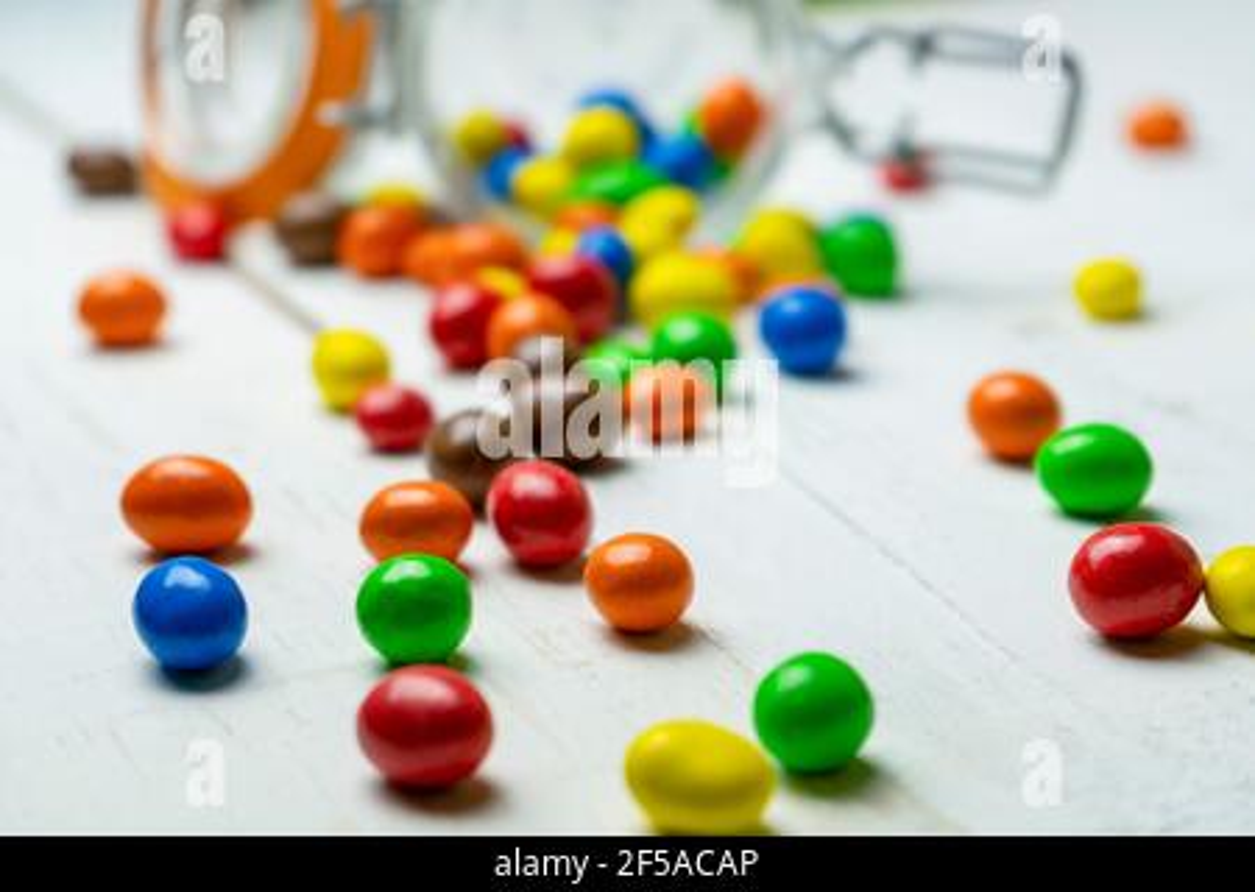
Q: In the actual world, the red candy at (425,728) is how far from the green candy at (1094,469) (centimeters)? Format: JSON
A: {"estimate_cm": 10.7}
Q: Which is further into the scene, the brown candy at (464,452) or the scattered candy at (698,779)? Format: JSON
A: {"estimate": "brown candy"}
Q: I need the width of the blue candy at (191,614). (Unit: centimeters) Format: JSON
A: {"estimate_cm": 1.3}
